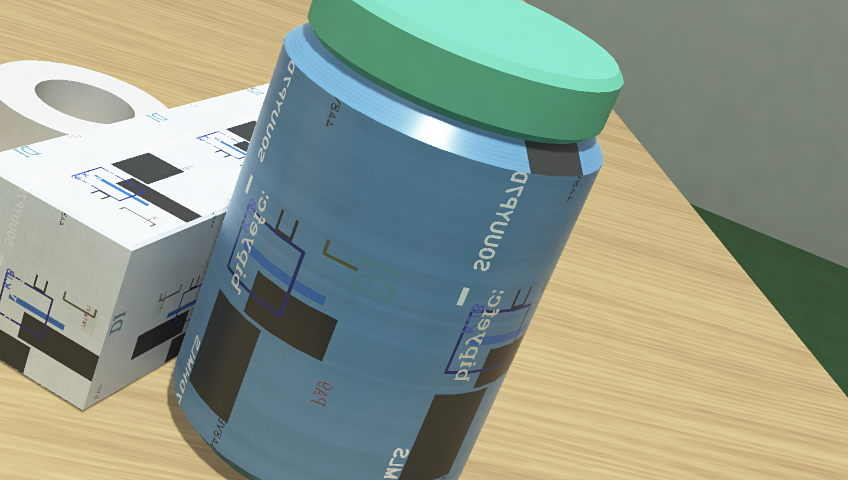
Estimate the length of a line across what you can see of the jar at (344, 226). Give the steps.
Real size ~ 7.3 cm
Edge pixels: (234, 189), (543, 293)
Size in pixels = sqrt((543 - 234)**2 + (293 - 189)**2) = 326 px
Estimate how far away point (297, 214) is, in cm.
26.5
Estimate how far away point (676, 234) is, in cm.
56.8
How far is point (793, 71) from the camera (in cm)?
357.8
